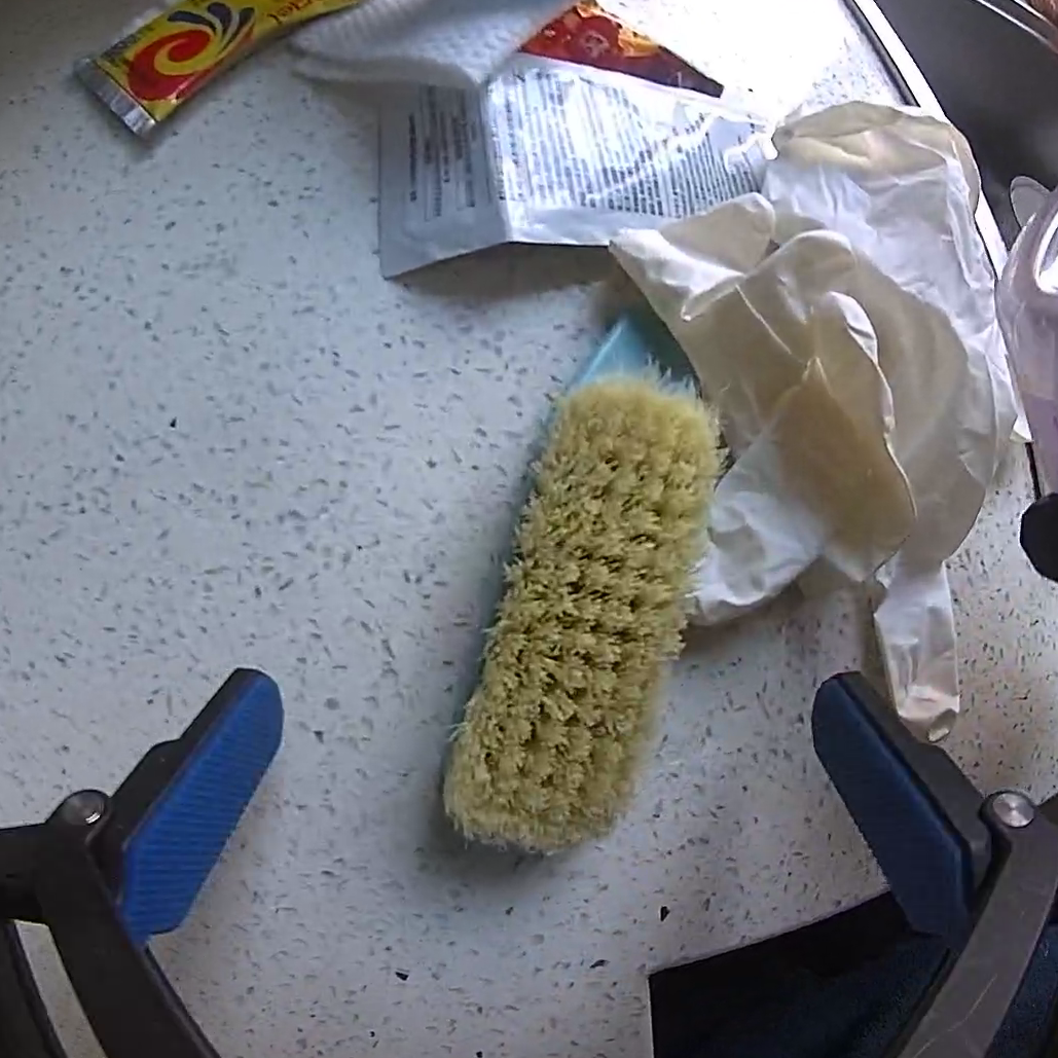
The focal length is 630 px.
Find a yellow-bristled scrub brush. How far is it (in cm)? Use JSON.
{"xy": [552, 738], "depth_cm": 9.4}
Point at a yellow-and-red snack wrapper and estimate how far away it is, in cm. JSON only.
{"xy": [238, 9], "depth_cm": 13.8}
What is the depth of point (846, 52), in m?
0.186
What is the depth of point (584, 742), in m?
0.094
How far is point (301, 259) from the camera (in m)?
0.130
